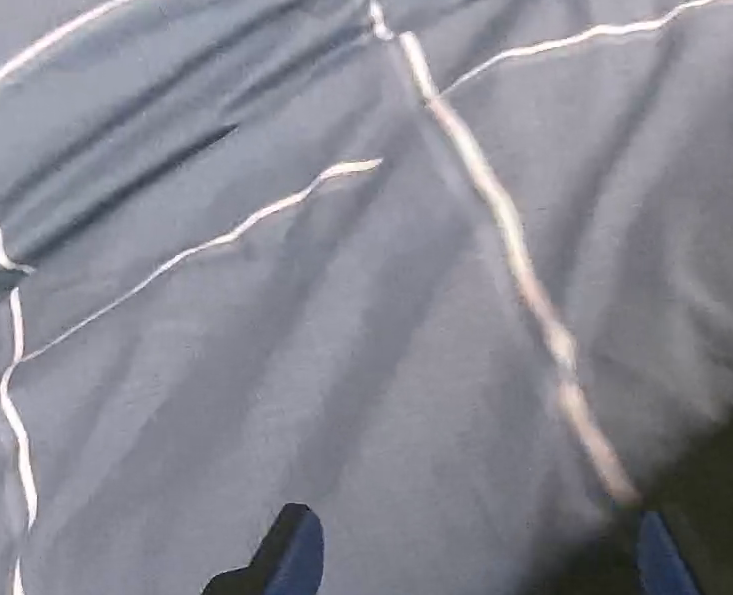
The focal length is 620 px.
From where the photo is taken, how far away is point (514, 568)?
8.26 inches

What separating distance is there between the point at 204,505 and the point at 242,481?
0.95 inches

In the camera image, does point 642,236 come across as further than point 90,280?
No

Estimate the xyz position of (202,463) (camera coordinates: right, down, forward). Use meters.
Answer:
(-0.081, 0.077, 0.284)

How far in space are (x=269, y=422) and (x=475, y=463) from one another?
0.323ft

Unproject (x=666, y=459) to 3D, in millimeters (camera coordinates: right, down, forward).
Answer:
(114, 61, 210)

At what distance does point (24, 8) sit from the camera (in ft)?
1.14

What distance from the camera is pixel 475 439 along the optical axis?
0.24m

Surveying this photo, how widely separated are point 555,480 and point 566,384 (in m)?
0.04

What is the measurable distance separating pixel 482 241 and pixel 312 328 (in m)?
0.09

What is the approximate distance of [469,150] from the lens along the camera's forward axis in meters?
0.31

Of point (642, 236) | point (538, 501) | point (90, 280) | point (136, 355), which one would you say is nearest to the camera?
point (538, 501)

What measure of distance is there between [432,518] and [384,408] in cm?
5.2

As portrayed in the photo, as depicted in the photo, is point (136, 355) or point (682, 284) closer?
point (682, 284)

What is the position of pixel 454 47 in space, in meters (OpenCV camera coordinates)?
(0.053, -0.168, 0.387)

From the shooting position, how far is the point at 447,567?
0.716 ft

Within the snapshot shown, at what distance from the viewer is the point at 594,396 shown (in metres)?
0.23

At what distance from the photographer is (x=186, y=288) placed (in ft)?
1.15

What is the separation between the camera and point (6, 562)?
0.991 feet

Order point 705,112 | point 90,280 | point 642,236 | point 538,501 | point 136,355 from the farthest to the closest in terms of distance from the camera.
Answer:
point 90,280 > point 136,355 > point 705,112 > point 642,236 > point 538,501

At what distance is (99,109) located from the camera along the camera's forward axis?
391 millimetres

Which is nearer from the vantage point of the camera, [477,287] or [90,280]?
[477,287]

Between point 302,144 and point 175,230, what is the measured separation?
0.10 m
